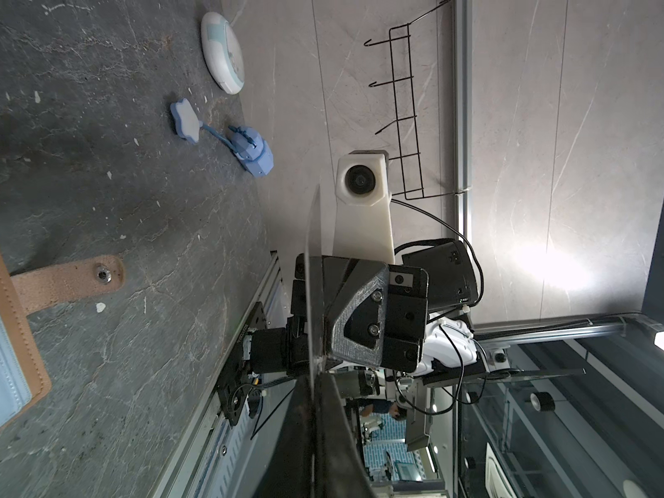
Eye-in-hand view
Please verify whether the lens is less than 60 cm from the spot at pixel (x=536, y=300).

No.

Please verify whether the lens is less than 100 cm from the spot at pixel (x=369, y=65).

Yes.

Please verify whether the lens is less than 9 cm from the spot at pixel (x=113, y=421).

No.

